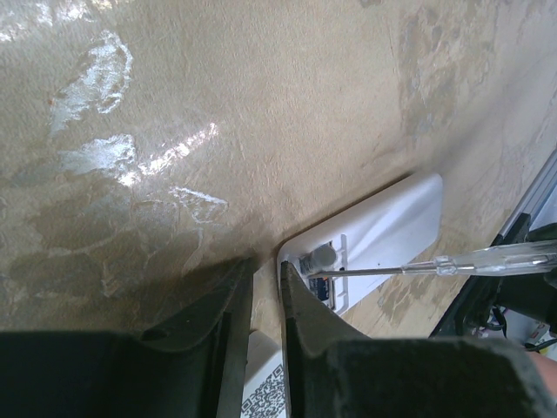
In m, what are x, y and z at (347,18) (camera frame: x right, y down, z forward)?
(0.029, -0.089, 0.154)

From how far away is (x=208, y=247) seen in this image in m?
0.136

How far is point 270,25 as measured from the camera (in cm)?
12.9

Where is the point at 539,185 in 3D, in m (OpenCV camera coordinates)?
(0.369, -0.039, 0.486)

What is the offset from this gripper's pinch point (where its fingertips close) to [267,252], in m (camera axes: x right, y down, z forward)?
(0.000, -0.006, 0.010)

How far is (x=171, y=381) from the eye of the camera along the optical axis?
0.047 metres

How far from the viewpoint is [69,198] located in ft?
0.324

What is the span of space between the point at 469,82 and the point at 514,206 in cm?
26.3

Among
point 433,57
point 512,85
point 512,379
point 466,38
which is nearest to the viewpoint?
point 512,379

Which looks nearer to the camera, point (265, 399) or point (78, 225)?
point (78, 225)

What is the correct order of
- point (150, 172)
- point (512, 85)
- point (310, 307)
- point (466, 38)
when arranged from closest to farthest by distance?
point (310, 307)
point (150, 172)
point (466, 38)
point (512, 85)

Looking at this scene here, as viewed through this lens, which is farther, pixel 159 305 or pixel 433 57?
pixel 433 57

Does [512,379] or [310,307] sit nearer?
[512,379]

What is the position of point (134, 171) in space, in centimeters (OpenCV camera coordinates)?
(-4.8, -1.3, 10.9)

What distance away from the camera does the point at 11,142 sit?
87 mm

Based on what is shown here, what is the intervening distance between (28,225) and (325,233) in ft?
0.382

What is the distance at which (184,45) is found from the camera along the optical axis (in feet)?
0.359

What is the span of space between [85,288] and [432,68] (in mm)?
223

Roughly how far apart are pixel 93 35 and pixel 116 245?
0.063m

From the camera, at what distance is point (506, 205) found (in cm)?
41.3

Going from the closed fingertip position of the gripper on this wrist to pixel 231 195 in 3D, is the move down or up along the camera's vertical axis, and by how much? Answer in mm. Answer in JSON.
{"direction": "up", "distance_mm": 31}

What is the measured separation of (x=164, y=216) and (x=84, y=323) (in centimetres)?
4.3

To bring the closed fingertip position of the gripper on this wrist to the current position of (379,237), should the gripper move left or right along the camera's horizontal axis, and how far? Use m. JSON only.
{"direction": "right", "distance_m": 0.061}

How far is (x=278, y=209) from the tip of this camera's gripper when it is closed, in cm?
2.7

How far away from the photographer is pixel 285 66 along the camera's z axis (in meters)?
0.138

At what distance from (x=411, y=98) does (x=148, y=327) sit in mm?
189

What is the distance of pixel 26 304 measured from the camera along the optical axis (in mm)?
98
